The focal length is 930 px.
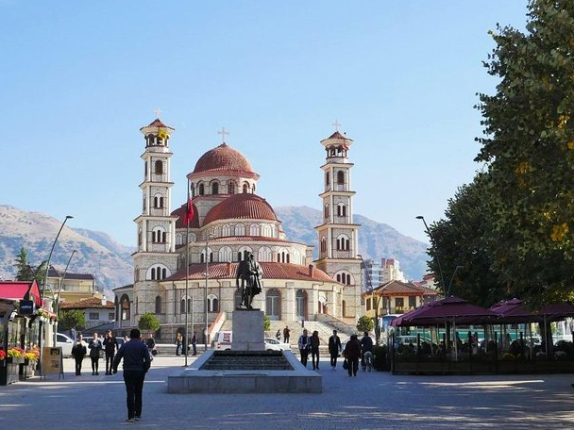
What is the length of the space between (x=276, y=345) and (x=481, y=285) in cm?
1495

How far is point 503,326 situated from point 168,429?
3174 centimetres

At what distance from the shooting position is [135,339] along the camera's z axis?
16451 millimetres

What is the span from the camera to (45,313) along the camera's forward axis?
33.0 m

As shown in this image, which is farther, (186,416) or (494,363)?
(494,363)

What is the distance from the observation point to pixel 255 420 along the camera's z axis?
620 inches

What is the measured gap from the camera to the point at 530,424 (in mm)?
15134

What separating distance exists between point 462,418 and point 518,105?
623 centimetres

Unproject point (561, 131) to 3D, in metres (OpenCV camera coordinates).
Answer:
(4.56, -1.39, 15.56)

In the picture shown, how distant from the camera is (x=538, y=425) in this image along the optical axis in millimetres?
14987

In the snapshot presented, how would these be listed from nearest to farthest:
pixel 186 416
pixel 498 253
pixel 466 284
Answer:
1. pixel 186 416
2. pixel 498 253
3. pixel 466 284

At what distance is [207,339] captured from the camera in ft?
240

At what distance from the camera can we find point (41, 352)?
104 feet

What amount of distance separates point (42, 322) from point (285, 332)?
2405 cm

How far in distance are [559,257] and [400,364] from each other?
12.5 m

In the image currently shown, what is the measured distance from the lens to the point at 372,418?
16356mm

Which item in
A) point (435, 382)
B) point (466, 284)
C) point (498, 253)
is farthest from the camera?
point (466, 284)

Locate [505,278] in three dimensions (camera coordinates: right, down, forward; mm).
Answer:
(5841, 1704, 24962)

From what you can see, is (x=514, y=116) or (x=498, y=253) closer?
(x=514, y=116)

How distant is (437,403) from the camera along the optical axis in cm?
1989

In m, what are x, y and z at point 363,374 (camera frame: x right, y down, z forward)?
(2.83, 5.89, 34.24)

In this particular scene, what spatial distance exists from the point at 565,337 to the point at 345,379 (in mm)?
34673

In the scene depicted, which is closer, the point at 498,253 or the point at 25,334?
the point at 498,253
